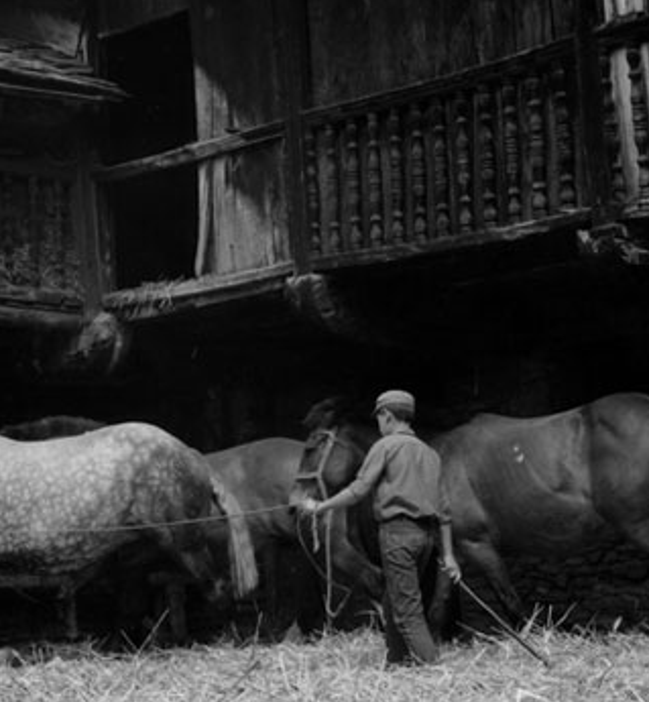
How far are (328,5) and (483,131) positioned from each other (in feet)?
6.17

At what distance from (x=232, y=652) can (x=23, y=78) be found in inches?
165

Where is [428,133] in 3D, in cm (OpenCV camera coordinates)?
(60, -126, 1021)

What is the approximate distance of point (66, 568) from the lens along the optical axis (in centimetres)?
1035

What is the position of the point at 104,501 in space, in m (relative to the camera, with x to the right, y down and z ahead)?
(-1.30, 0.89, 10.43)

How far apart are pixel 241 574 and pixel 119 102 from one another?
3.55m

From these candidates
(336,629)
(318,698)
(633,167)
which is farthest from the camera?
(336,629)

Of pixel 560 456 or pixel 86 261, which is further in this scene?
pixel 86 261

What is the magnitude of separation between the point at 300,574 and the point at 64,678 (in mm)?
2631

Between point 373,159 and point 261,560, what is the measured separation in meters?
2.74

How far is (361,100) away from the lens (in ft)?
34.5

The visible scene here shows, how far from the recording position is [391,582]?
8.94 metres

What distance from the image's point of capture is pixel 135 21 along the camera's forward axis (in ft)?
41.5

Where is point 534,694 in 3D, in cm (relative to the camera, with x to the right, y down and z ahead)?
(76, 126, 656)

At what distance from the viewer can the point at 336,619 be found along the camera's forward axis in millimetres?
11188

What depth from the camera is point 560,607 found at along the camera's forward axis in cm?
1099

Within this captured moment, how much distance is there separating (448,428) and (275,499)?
1.23m

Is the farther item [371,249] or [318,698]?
[371,249]

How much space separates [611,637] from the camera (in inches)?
366

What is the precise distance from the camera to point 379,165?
1051 cm

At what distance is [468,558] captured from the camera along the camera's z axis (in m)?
10.5

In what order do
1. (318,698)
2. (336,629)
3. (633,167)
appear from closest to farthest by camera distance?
(318,698)
(633,167)
(336,629)

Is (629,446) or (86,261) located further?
(86,261)
